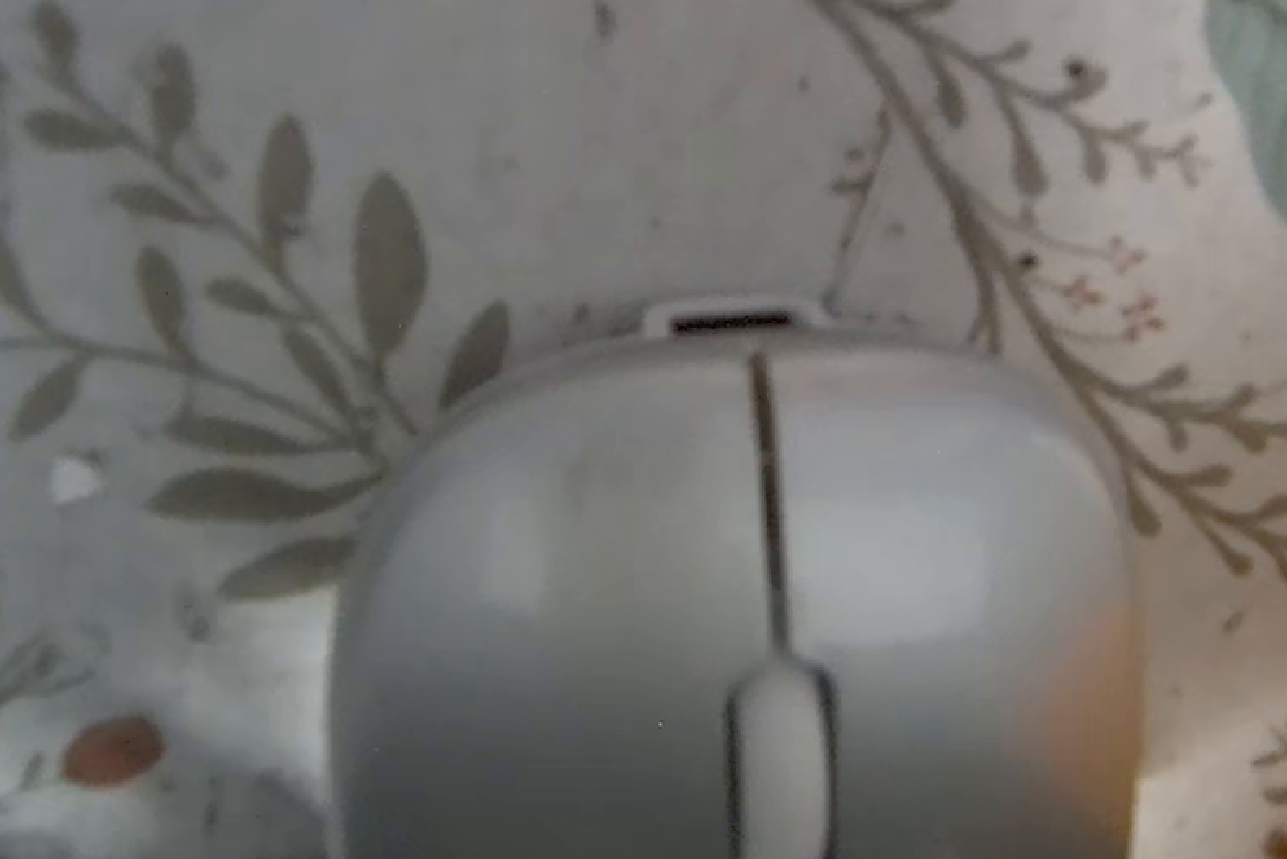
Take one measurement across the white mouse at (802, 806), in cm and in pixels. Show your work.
Actual size ≈ 6.1 cm
Opposite edges: (334, 806), (1131, 806)
Size in pixels = 1131 - 334 = 797 px
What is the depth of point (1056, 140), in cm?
7.7
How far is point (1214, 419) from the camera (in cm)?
9.0
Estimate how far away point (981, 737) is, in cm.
8.0
